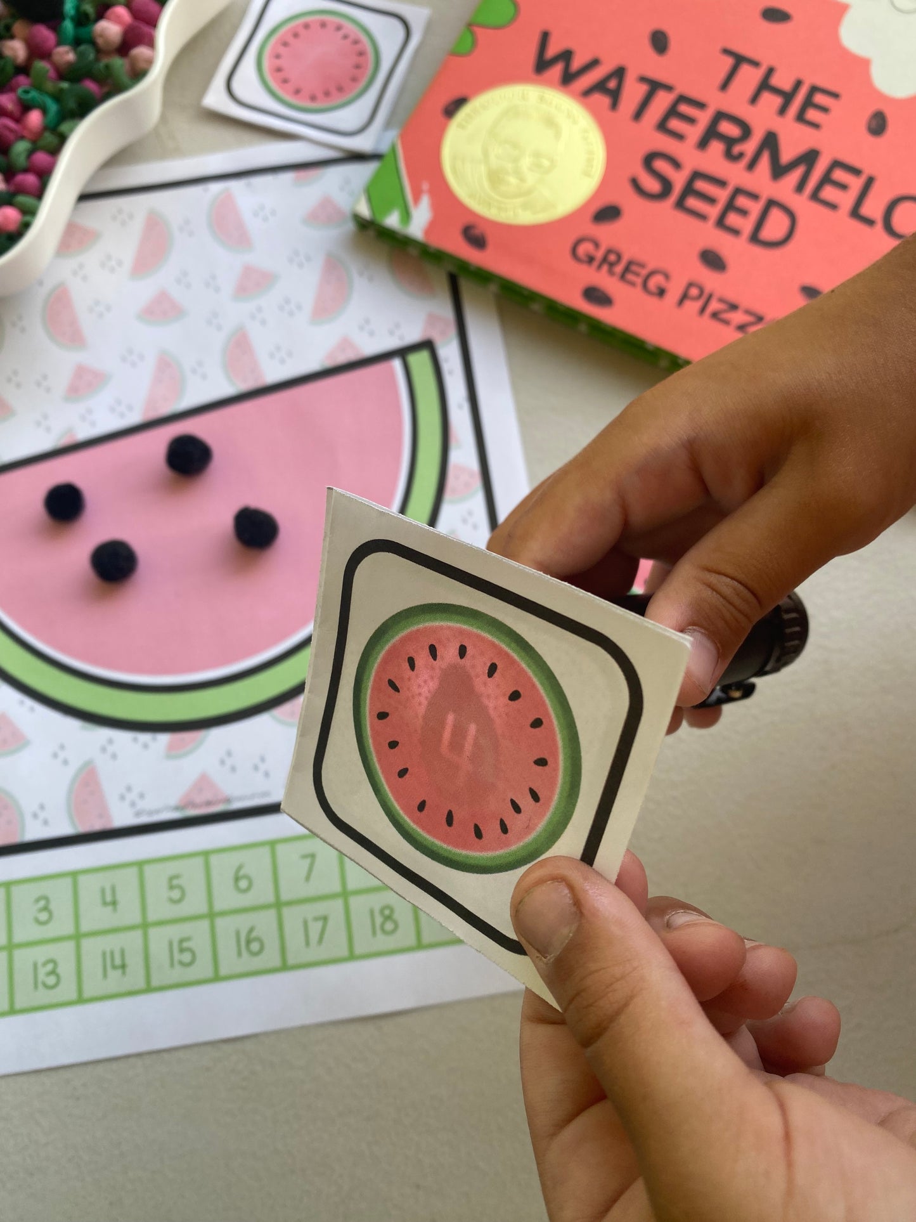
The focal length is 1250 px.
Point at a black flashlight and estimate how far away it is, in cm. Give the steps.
Pixel: (755, 648)
Edges: (616, 604), (801, 648)
Apparent size = sqrt((801 - 616)**2 + (648 - 604)**2) = 190 px
Actual size ~ 3.7 cm
Depth = focal length * actual size / apparent size = 1250 * 3.7 / 190 = 24.3 cm
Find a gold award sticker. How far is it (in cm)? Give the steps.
Pixel: (523, 154)
Edges: (442, 153), (606, 156)
Apparent size = sqrt((606 - 442)**2 + (156 - 153)**2) = 164 px
Actual size ~ 4.2 cm
Depth = focal length * actual size / apparent size = 1250 * 4.2 / 164 = 32.0 cm
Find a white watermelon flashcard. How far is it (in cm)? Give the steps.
Pixel: (470, 722)
Edges: (335, 491), (544, 994)
Apparent size = sqrt((544 - 335)**2 + (994 - 491)**2) = 545 px
Actual size ~ 8.9 cm
Depth = focal length * actual size / apparent size = 1250 * 8.9 / 545 = 20.4 cm
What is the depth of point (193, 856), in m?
0.284
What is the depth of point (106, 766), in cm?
29.2
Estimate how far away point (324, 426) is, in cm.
31.5
